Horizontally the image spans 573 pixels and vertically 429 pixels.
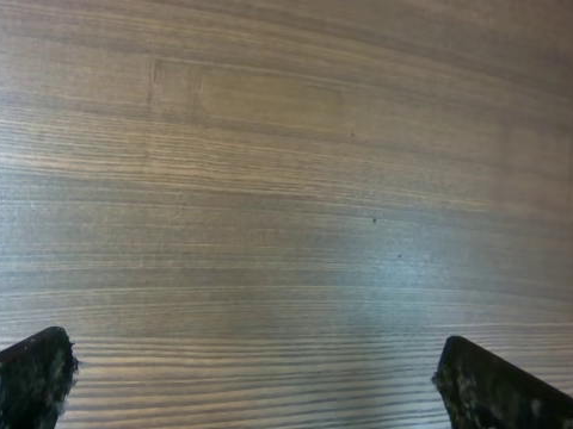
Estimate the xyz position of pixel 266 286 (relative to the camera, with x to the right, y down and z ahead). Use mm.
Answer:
(-17, 62, 332)

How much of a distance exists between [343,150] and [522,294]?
10.42 inches

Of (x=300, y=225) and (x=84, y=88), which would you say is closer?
(x=84, y=88)

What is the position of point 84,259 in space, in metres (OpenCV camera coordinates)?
(-0.152, 0.034, 0.280)

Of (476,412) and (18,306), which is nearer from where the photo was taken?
(476,412)

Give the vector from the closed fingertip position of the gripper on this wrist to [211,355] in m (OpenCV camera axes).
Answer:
(-0.054, 0.082, 0.218)

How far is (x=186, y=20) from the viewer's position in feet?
1.036

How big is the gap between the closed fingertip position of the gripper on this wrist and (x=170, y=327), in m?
0.230

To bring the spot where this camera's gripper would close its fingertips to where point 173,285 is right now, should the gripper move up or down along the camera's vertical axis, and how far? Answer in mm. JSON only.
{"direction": "down", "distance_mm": 23}

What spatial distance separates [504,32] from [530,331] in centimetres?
33.5

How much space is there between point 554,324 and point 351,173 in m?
0.307

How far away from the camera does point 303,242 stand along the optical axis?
0.346 m

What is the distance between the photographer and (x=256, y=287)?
1.077 feet

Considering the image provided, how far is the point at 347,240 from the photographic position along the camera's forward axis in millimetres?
362

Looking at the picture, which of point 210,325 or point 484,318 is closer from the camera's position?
point 210,325

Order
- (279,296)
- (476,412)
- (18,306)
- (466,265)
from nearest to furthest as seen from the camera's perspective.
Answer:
(476,412) → (18,306) → (279,296) → (466,265)

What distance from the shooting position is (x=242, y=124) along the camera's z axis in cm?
33.0

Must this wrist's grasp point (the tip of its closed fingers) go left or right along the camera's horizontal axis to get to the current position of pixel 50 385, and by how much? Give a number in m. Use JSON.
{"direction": "left", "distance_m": 0.046}

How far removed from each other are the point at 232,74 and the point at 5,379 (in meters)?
0.301

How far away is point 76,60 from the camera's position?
28.4cm

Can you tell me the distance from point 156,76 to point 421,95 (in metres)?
0.259

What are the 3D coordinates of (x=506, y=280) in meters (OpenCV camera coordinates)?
(0.237, 0.072, 0.432)

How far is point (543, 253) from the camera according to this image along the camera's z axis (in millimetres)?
454

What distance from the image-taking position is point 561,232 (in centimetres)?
46.5

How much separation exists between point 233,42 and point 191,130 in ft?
0.286

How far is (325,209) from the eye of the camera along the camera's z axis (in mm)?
355

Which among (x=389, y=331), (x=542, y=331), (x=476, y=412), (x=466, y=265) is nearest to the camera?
(x=476, y=412)
